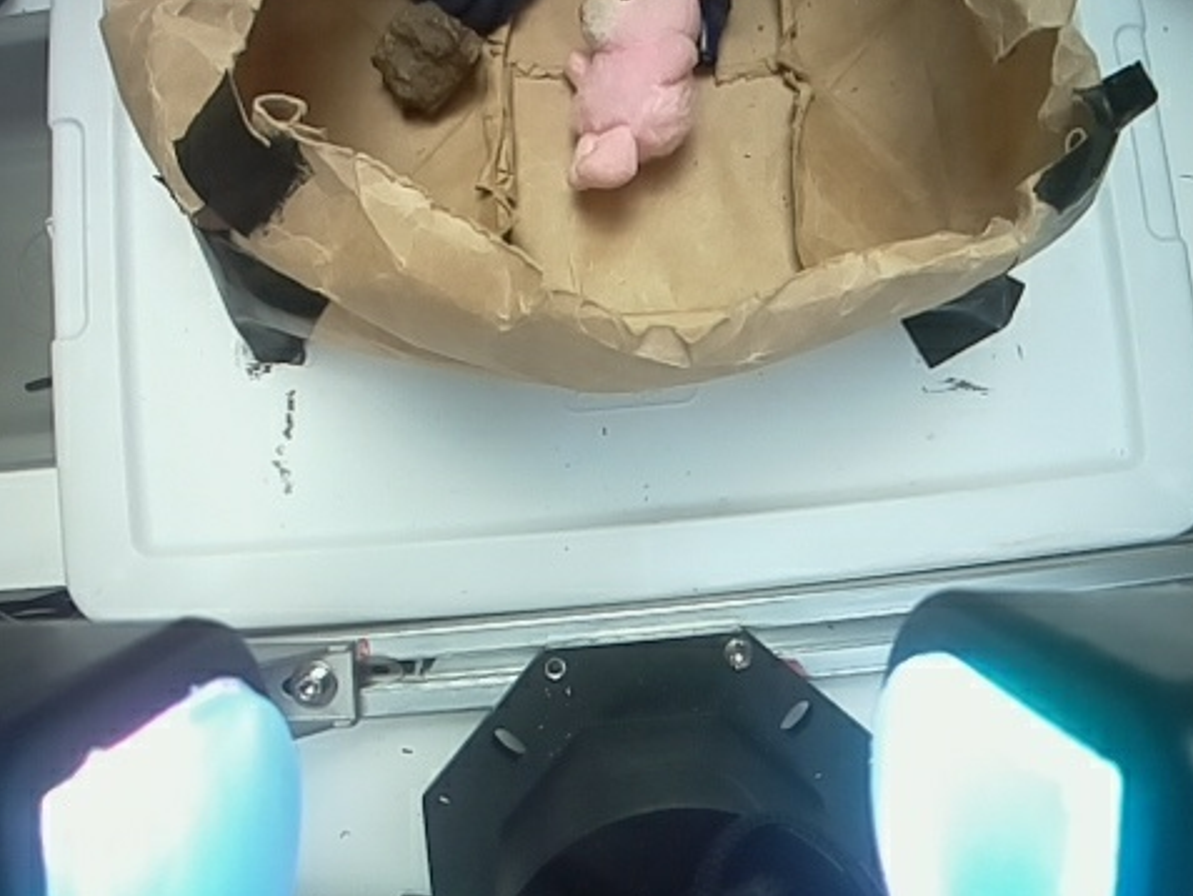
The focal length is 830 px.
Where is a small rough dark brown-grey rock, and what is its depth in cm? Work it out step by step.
Location: (426, 53)
Edges: (395, 97), (450, 19)
Apparent span = √((450 - 395)² + (97 - 19)²) = 95 px
True span ≈ 3.2 cm
Distance from the camera = focal length × true span / apparent span = 830 × 3.2 / 95 = 28.0 cm
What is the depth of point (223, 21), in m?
0.197
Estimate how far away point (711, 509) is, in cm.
28.2
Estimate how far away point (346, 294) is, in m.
0.187
